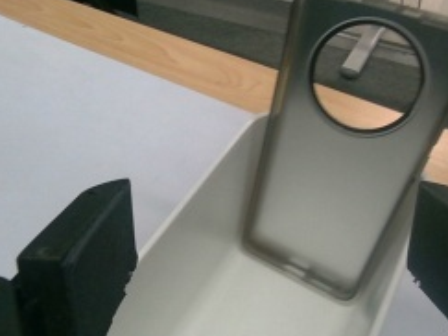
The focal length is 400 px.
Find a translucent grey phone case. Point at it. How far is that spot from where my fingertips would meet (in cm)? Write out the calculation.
Where the fingertips would meet: at (266, 209), depth ≈ 11.2 cm
Translucent grey phone case: at (347, 178), depth ≈ 21.2 cm
Ahead = object depth - fingertip depth = 21.2 - 11.2 = 10.0 cm
Right of the fingertips ≈ 5.1 cm
Down from the fingertips ≈ -1.1 cm
Distance = sqrt(ahead^2 + right^2 + down^2) = sqrt(10.0^2 + 5.1^2 + (-1.1)^2) = 11.3 cm
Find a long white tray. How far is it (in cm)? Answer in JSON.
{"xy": [214, 335], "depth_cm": 23.6}
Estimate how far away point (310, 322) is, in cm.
24.2
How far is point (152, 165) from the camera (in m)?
0.327
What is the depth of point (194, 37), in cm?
164.6
